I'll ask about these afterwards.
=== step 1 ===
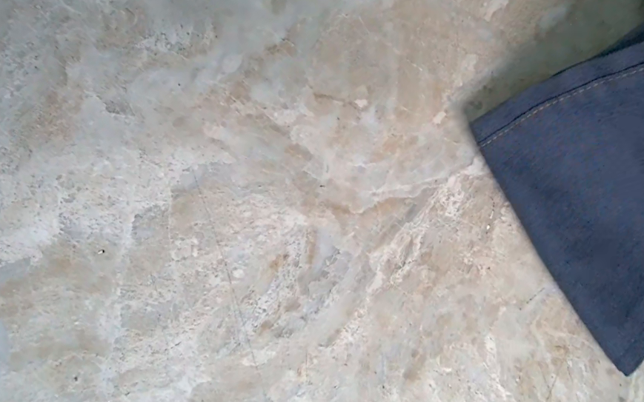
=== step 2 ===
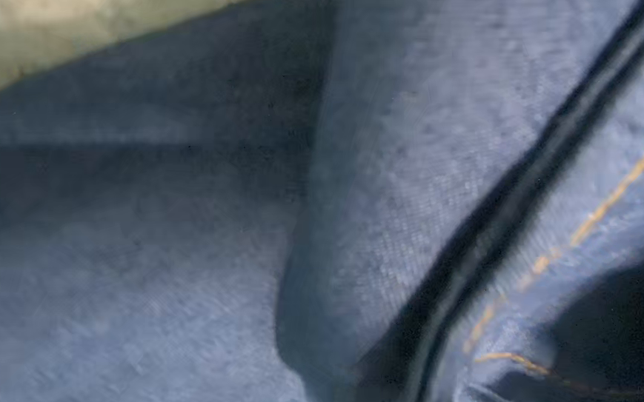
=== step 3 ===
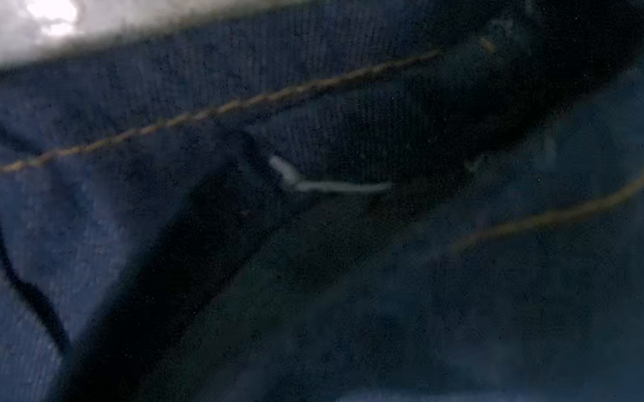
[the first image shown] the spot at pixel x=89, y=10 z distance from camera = 12.2 inches
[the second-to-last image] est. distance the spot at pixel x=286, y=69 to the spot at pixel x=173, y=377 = 3.0 inches
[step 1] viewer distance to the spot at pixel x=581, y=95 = 10.9 inches
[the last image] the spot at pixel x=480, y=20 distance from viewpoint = 3.0 inches
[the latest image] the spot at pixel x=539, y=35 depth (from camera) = 3.1 inches
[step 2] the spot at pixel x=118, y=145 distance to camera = 4.0 inches
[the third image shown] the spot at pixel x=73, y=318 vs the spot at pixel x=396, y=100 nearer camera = the spot at pixel x=396, y=100
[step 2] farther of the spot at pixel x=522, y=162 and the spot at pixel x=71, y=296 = the spot at pixel x=71, y=296
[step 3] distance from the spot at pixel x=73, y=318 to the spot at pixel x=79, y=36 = 2.1 inches
